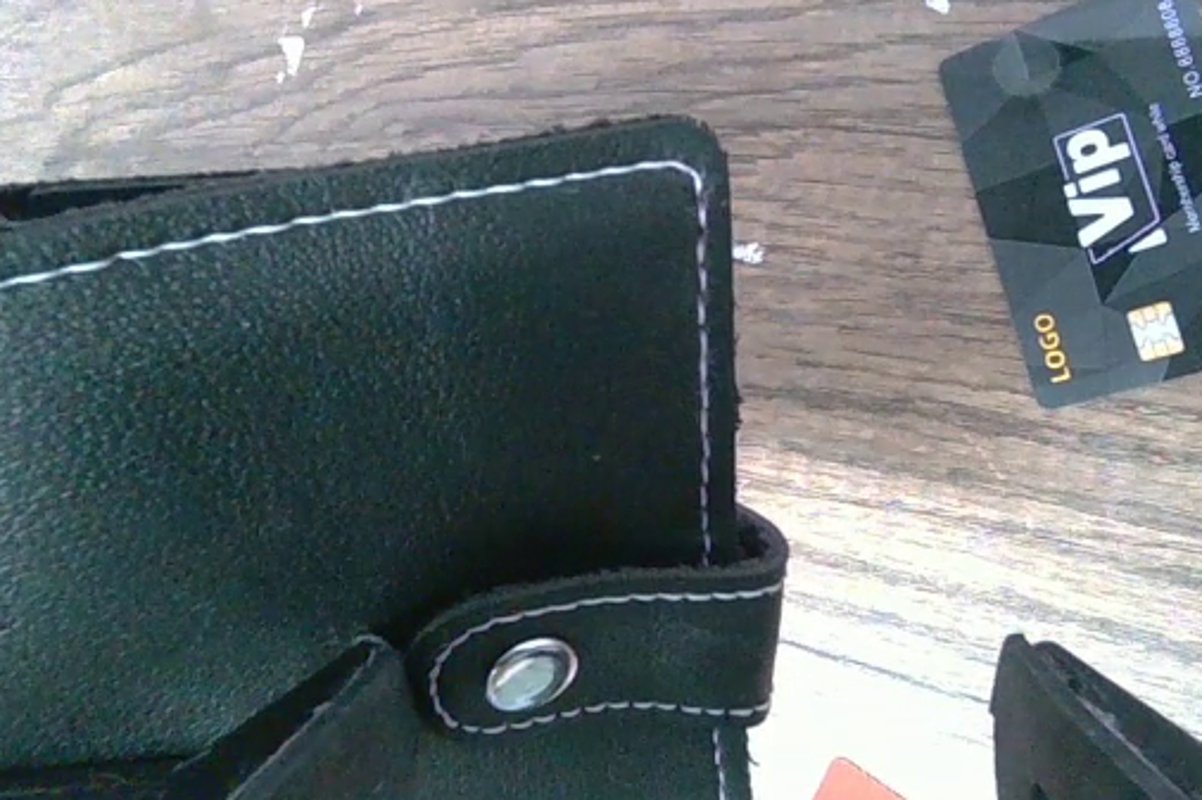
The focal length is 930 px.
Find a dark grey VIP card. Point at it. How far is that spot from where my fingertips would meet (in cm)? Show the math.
Where the fingertips would meet: at (706, 699), depth ≈ 9.5 cm
Dark grey VIP card: at (1131, 224), depth ≈ 19.5 cm
Forward = object depth - fingertip depth = 19.5 - 9.5 = 10.0 cm
Right of the fingertips ≈ 9.2 cm
Down from the fingertips ≈ -6.4 cm
Distance = √(forward² + right² + down²) = √(10.0² + 9.2² + (-6.4)²) = 15.0 cm
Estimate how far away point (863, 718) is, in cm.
21.2
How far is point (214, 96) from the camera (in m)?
0.34
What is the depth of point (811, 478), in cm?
22.3
